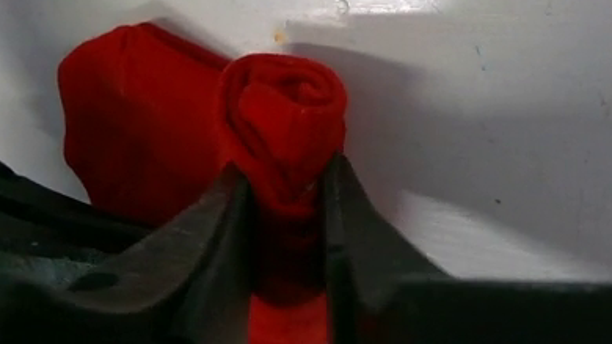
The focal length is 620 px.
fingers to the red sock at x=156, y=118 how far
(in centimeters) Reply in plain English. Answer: Approximately 4.9 centimeters.
